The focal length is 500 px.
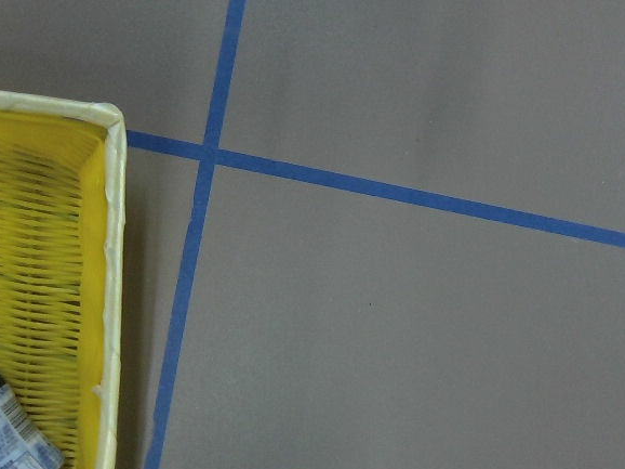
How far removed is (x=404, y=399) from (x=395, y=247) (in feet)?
0.355

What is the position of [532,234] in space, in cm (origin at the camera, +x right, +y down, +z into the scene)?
(15.4, 0.0, 35.0)

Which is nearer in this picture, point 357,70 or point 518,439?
point 357,70

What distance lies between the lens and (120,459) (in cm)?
33.0

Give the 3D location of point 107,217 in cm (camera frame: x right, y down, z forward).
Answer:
(-10.3, -0.9, 24.9)

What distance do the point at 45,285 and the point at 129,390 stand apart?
86mm

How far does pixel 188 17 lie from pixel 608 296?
1.133 feet

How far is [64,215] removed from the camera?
30.1 centimetres

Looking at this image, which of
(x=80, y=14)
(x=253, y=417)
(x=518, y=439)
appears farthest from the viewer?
(x=518, y=439)

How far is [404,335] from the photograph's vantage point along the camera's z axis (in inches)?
13.65

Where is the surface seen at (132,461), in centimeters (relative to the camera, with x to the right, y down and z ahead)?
(-12.1, 15.2, 33.1)

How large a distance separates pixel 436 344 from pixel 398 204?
0.103 meters

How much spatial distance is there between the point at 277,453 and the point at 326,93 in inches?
9.68

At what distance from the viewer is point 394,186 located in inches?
13.22

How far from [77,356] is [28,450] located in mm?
57

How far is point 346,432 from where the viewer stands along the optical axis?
0.348 meters

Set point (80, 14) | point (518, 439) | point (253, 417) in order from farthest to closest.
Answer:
point (518, 439) > point (253, 417) > point (80, 14)

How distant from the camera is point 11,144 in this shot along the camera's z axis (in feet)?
0.931

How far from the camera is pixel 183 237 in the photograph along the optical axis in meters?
0.322

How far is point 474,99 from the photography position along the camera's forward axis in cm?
33.6

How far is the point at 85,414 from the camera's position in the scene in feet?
0.956

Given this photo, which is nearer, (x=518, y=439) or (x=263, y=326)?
(x=263, y=326)
